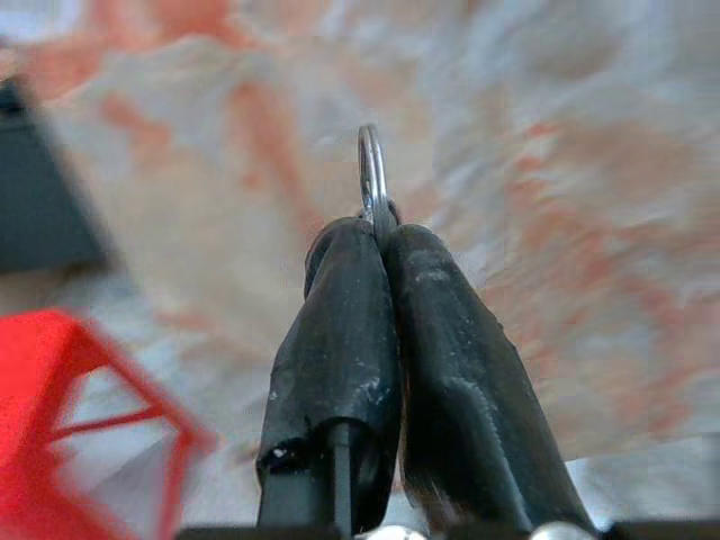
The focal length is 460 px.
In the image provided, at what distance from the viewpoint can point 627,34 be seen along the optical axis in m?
0.272

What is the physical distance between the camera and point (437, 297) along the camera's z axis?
6.4 cm

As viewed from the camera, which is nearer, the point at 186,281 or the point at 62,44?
the point at 62,44

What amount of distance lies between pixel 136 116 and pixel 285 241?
12.0 centimetres

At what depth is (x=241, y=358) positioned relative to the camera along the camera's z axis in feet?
1.259

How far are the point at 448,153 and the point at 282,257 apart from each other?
137mm

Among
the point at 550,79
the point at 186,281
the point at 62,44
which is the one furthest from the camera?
the point at 186,281

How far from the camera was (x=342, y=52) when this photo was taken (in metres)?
0.260

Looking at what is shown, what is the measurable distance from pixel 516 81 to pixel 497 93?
13 millimetres

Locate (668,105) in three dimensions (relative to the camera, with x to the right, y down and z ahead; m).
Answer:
(0.207, -0.100, 0.300)

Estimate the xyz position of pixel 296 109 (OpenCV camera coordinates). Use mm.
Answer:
(-36, -89, 275)

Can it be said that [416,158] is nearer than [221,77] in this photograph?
No

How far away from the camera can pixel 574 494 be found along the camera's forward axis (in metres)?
0.060

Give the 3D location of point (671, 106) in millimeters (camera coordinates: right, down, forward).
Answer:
(209, -100, 301)

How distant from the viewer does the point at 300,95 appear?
0.887ft

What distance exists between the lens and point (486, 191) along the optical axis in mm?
323

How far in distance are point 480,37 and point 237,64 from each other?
0.461 ft

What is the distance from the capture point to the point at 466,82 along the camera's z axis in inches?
10.93

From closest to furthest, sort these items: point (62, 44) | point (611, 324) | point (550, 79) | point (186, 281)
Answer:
1. point (62, 44)
2. point (550, 79)
3. point (186, 281)
4. point (611, 324)

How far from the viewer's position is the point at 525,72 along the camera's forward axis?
10.95 inches

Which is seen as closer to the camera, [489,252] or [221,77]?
[221,77]

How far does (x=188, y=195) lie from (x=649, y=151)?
31.9 centimetres

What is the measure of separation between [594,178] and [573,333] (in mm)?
164
